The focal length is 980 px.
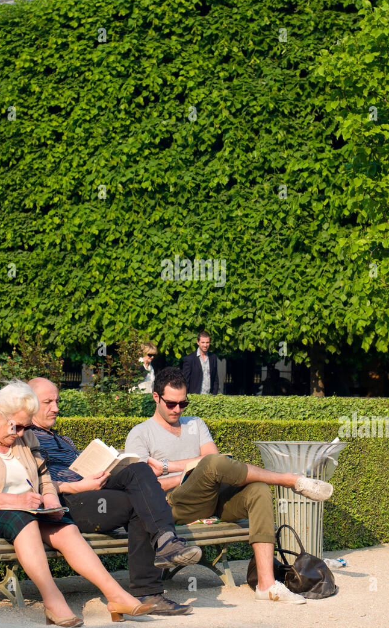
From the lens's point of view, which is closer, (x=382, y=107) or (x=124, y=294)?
(x=382, y=107)

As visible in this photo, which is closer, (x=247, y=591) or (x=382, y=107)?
(x=247, y=591)

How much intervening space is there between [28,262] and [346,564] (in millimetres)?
8745

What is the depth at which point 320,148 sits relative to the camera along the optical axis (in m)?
13.1

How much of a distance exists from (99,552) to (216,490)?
909mm

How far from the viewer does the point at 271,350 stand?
527 inches

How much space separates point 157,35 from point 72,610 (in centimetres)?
1033

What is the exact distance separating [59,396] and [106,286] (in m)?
3.36

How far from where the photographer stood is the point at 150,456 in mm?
6323

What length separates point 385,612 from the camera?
569cm

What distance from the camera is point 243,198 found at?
44.3ft

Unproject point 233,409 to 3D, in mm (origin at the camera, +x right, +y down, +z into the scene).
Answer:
(484, 1193, 12223)

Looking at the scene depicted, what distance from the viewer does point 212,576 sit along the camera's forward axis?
6739mm

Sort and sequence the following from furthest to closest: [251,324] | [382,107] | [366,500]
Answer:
1. [251,324]
2. [382,107]
3. [366,500]

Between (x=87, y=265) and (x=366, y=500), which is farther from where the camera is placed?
(x=87, y=265)

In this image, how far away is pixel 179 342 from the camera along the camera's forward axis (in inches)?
537

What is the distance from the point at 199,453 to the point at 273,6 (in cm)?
877

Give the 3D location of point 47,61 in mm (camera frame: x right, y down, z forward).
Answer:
(-2217, -3805, 14739)

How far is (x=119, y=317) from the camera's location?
14.0 meters

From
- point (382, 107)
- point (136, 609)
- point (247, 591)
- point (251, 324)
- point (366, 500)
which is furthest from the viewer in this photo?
point (251, 324)

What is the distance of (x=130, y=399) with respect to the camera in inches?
405

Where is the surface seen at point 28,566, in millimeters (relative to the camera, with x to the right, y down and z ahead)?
(-843, 1279, 4996)

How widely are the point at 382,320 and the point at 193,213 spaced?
11.8 ft
